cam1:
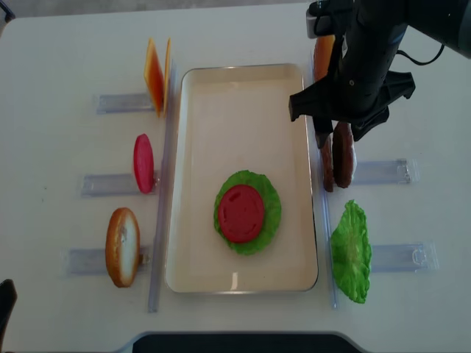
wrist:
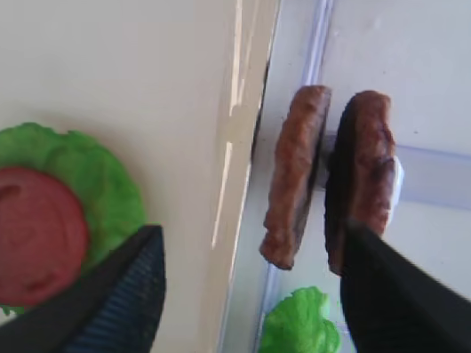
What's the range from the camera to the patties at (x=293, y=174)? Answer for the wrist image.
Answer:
0.176m
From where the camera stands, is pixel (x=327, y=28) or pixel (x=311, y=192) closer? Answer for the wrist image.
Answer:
pixel (x=311, y=192)
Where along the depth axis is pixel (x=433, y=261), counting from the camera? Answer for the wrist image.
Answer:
0.271m
